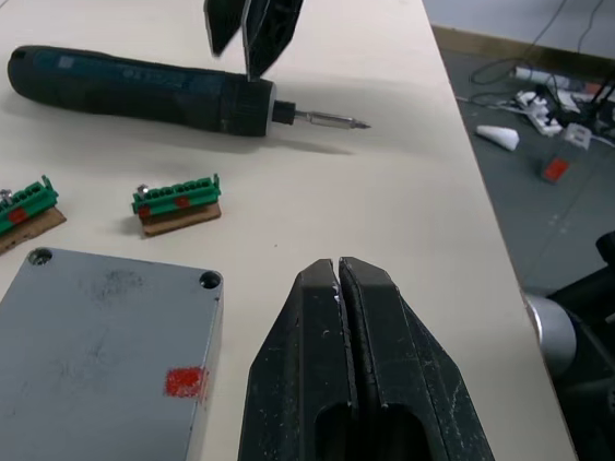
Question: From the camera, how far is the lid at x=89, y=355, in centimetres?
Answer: around 13.3 centimetres

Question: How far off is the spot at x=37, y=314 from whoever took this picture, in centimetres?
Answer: around 13.9 centimetres

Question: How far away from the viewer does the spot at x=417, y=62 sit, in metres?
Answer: around 0.389 metres

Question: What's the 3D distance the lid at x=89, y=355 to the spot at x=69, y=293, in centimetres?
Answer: around 2.6 centimetres

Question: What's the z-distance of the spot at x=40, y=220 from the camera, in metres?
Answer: around 0.218 metres

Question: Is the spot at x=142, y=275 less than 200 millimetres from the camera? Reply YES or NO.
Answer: YES

